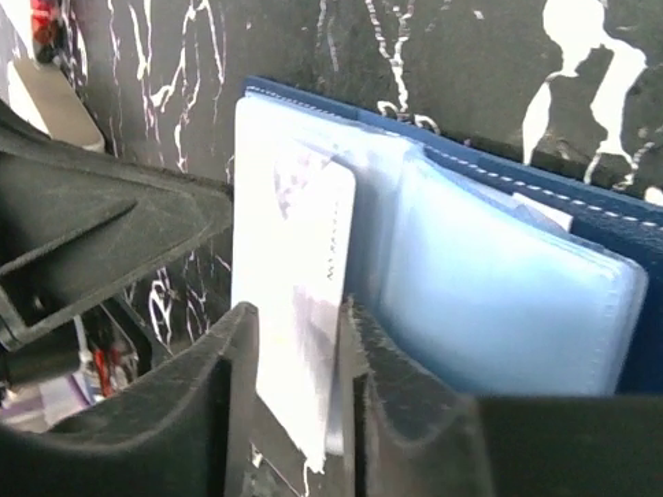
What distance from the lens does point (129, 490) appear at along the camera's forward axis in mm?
65

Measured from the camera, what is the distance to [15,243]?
19.3cm

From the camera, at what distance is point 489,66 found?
121 millimetres

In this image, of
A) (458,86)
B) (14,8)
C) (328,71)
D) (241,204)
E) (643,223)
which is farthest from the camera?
(14,8)

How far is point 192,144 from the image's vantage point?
0.238m

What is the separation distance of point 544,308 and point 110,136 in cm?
27.0

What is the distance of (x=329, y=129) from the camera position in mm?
150

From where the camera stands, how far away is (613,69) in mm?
101

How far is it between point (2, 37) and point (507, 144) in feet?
1.677

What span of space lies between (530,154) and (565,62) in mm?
18

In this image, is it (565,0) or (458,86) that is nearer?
(565,0)

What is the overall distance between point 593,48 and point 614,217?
0.098 ft

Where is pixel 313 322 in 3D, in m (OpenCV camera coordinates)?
(-0.005, 0.020, 0.163)

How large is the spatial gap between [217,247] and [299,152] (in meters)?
0.093

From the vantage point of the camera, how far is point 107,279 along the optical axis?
19.5cm

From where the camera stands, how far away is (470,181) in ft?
0.409

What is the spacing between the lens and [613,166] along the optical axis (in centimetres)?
10.5

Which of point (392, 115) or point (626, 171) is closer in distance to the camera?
point (626, 171)

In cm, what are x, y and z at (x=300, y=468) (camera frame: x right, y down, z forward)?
(-1.1, 8.1, 21.7)

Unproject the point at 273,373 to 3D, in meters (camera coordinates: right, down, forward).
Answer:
(-0.018, 0.039, 0.185)

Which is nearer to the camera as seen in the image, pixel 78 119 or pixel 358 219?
pixel 358 219

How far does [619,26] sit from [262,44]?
113 mm

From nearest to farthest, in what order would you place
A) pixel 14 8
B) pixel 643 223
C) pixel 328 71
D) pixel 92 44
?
1. pixel 643 223
2. pixel 328 71
3. pixel 92 44
4. pixel 14 8
